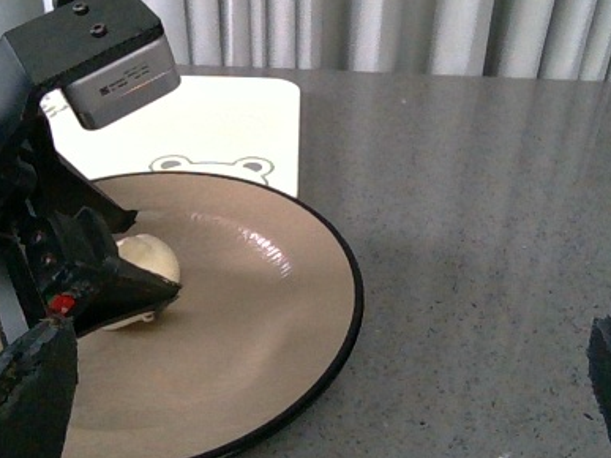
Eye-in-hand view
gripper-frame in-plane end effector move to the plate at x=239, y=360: 2.3cm left, then 14.8cm down
